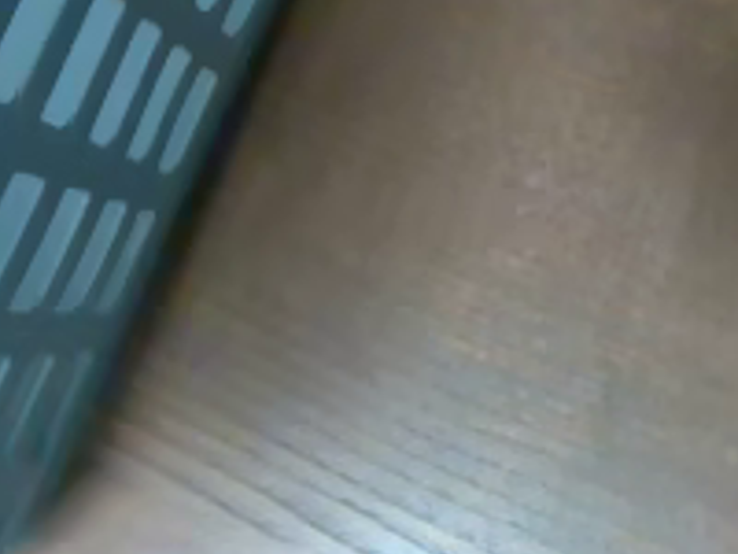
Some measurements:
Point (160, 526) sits 35.1cm from the camera.
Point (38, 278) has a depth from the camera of 26.1cm.
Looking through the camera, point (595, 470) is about 32.5cm away.
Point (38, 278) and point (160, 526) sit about 11.3cm from each other.
